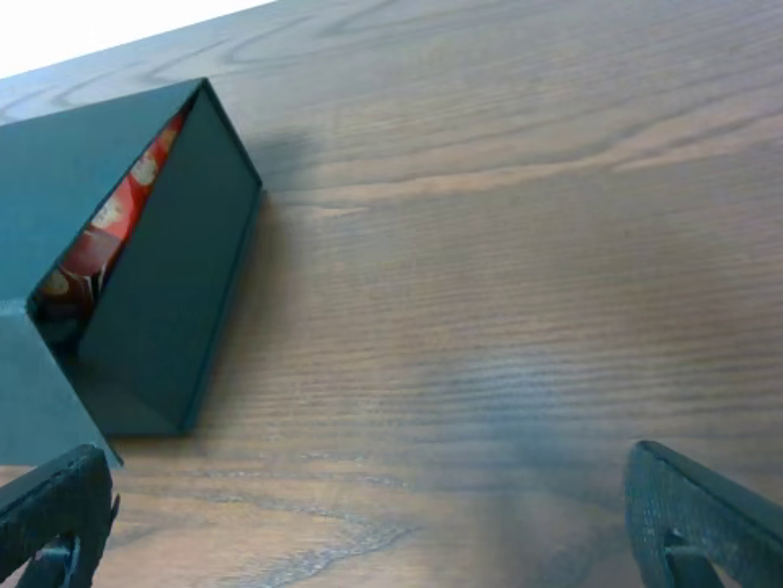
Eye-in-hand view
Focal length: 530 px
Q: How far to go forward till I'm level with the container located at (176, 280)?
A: 16.9 cm
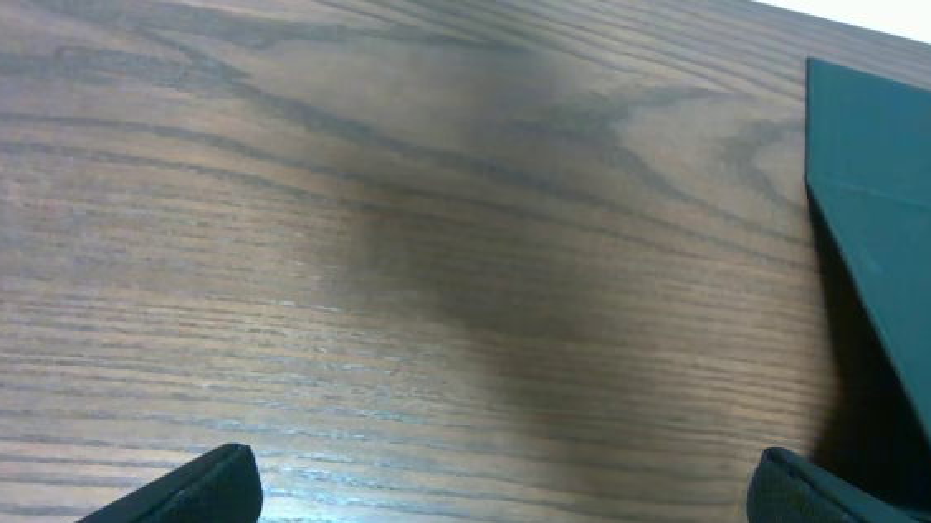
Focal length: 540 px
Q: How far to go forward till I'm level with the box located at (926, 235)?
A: 21.6 cm
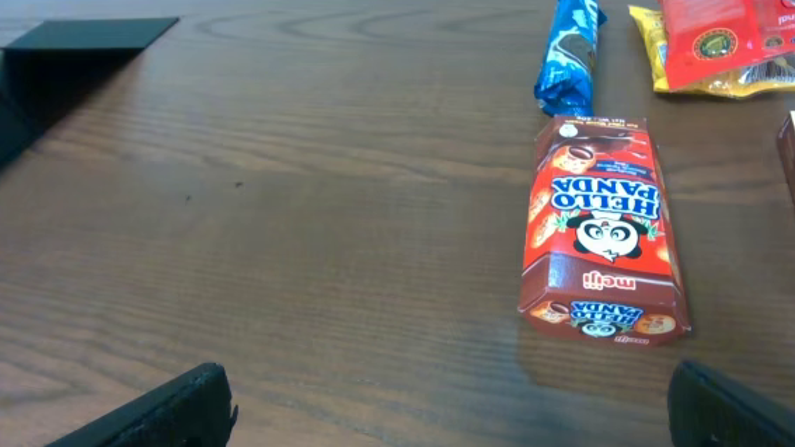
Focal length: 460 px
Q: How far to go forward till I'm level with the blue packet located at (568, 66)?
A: 28.9 cm
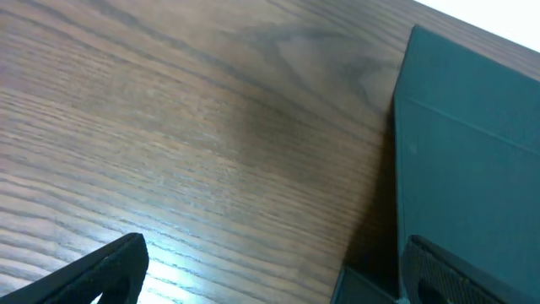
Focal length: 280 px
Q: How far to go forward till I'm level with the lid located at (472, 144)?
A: 17.5 cm
